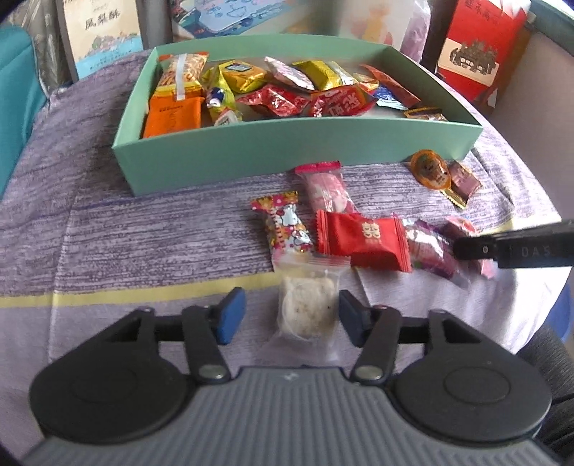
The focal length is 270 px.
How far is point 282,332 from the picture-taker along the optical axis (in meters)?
0.14

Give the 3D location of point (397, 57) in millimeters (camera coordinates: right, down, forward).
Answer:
(178, -283, 343)

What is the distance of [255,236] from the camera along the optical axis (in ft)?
0.63

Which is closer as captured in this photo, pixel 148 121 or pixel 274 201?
pixel 274 201

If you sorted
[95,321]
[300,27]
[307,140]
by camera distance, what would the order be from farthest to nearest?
[300,27], [307,140], [95,321]

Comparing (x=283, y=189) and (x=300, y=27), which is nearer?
(x=283, y=189)

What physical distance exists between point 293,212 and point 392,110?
23.1cm

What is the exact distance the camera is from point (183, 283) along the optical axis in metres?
0.17

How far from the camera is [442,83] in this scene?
455 millimetres

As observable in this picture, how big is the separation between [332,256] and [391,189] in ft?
0.34

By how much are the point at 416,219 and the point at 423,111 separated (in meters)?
0.18

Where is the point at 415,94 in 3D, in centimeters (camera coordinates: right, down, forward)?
(19.2, -20.5, 33.4)

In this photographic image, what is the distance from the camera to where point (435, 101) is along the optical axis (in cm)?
30.1

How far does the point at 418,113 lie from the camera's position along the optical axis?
293 millimetres

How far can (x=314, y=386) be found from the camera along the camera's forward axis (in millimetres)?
55

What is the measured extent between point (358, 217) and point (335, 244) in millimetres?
29

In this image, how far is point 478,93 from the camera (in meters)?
0.81
